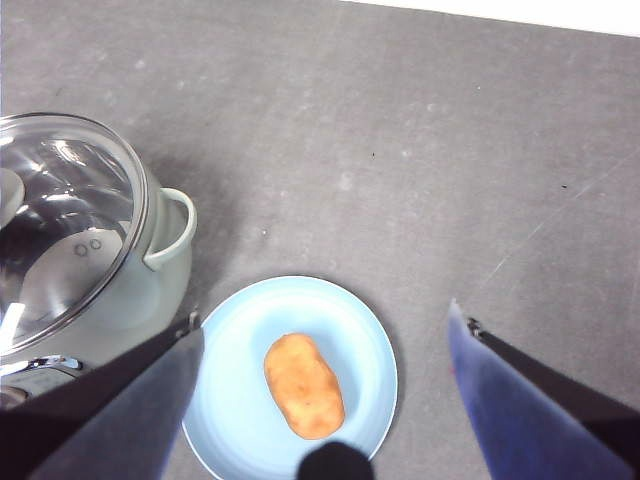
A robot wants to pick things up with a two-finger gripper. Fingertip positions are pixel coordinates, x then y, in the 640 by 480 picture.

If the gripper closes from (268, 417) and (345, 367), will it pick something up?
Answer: Yes

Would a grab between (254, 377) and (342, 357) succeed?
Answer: Yes

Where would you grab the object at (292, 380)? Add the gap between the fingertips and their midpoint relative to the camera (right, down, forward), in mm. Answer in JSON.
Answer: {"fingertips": [[267, 412], [340, 363]], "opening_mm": 78, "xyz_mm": [-21, 135, 408]}

